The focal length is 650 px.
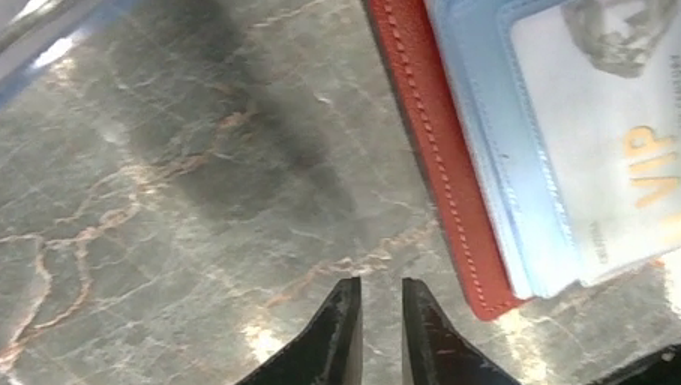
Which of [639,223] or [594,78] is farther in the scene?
[639,223]

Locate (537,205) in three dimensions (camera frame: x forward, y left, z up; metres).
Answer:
(0.163, -0.051, -0.003)

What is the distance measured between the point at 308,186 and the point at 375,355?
0.204ft

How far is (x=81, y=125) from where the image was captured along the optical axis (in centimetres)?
14.1

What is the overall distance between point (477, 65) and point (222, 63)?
5.5 cm

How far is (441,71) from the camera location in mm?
148

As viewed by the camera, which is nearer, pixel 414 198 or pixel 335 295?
pixel 335 295

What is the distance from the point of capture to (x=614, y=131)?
0.151 meters

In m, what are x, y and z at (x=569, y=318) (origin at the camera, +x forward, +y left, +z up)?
(0.202, -0.073, -0.040)

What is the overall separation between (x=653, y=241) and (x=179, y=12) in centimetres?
13.6

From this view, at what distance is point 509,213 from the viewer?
0.164 m

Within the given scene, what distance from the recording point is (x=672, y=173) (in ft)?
0.522

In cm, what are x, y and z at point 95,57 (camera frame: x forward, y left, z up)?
(13.5, 4.9, 2.7)

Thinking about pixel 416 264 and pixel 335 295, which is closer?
pixel 335 295

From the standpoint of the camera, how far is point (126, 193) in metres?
0.150

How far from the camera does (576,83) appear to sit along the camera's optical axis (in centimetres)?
14.3

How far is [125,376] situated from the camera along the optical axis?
0.175m

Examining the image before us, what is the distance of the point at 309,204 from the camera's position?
0.161 metres

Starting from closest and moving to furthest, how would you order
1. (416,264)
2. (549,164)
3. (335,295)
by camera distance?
(335,295)
(549,164)
(416,264)

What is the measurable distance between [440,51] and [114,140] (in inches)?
2.89

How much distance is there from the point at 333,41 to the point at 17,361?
111 millimetres

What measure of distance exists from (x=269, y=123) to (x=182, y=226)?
33 millimetres

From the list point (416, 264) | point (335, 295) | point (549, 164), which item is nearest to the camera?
point (335, 295)
